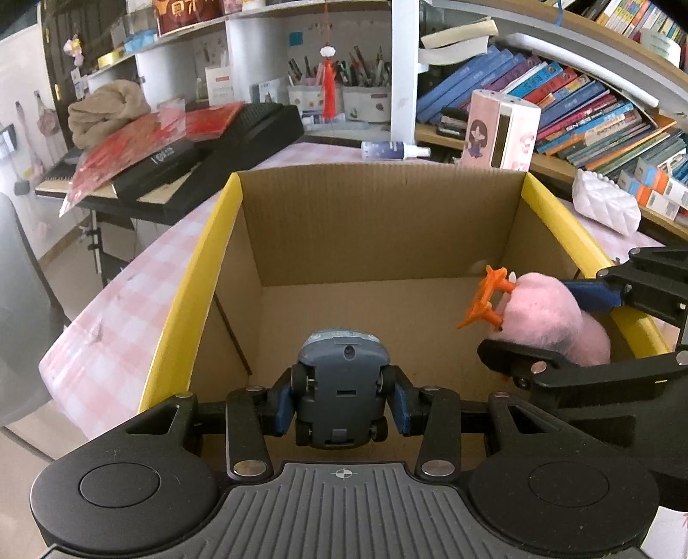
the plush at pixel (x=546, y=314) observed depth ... 122 millimetres
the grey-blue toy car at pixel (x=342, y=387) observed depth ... 124 millimetres
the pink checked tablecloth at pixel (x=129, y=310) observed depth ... 277 millimetres
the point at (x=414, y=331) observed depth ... 259 millimetres
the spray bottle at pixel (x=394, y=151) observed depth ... 485 millimetres
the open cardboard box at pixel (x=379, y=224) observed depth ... 251 millimetres
